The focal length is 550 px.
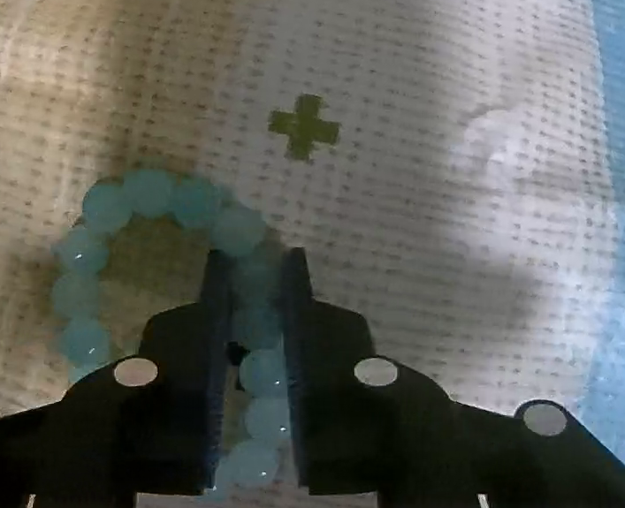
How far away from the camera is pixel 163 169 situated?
0.392 ft

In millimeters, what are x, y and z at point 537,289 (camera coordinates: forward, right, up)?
(125, 54, -10)

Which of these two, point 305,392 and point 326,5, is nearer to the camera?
point 305,392

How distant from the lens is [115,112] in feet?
0.393

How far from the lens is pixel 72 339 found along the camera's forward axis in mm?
113

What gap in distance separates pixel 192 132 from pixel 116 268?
3.6 cm

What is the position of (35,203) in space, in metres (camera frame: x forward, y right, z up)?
(0.115, -0.064, 0.010)

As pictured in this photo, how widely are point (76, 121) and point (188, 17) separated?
0.127ft

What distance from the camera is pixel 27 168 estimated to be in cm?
11.6

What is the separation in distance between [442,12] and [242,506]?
0.433 feet

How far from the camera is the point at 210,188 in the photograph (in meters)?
0.120

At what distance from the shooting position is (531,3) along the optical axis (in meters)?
0.137

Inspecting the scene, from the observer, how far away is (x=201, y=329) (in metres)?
0.093

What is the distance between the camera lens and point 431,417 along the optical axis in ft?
0.245

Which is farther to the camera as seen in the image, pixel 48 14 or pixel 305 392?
pixel 48 14

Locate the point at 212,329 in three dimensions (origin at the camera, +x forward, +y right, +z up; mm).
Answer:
(93, -17, -13)

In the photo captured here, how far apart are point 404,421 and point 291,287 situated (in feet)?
0.134

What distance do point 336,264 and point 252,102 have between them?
4.2cm

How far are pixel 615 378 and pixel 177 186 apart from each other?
120mm

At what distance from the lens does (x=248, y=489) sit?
0.114 meters

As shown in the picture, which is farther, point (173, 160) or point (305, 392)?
point (173, 160)
